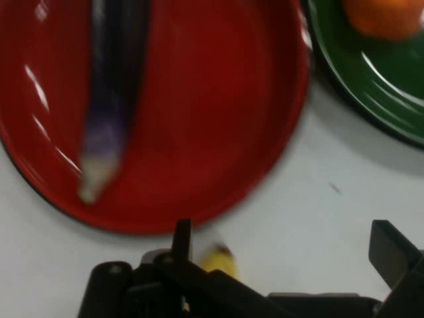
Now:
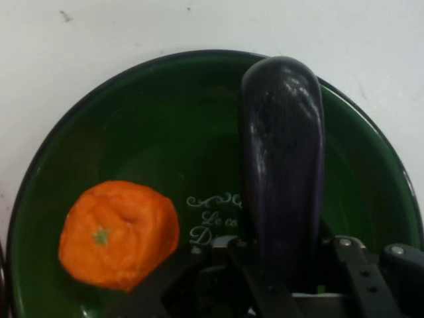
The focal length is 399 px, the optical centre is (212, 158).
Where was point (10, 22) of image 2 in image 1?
out of view
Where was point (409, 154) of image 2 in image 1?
out of view
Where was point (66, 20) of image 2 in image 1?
out of view
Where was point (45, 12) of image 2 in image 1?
out of view
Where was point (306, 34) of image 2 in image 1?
out of view
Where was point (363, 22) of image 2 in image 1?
out of view
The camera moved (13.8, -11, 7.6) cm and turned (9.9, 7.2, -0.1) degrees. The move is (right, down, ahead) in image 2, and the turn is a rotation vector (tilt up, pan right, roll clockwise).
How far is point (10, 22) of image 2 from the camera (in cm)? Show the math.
Same point in image 1: out of view, so can't triangulate
Depth ≈ 27.7 cm
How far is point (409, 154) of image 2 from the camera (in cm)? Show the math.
Same point in image 1: out of view, so can't triangulate
Depth ≈ 26.3 cm
